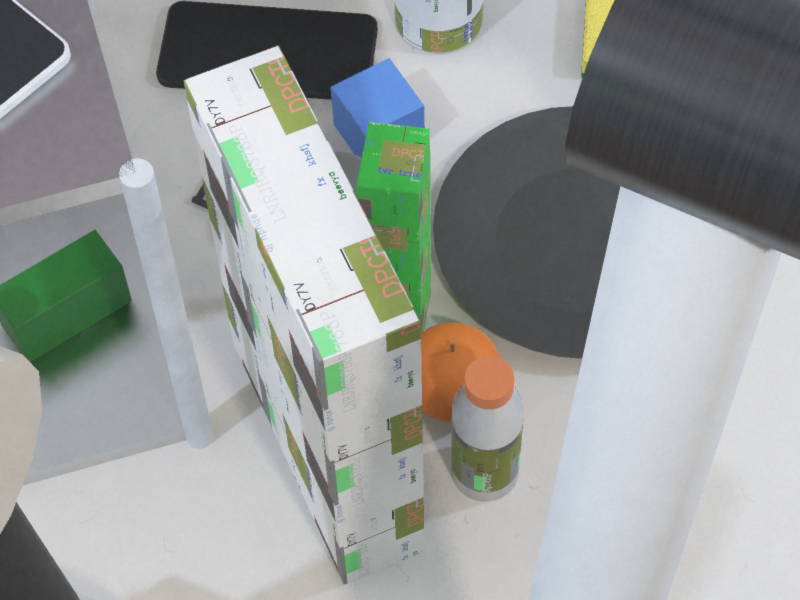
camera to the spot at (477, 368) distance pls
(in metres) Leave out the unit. 1.22
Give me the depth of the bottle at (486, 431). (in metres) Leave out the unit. 1.24
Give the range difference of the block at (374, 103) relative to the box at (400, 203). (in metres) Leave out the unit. 0.20
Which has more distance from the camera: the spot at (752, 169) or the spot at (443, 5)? spot at (443, 5)
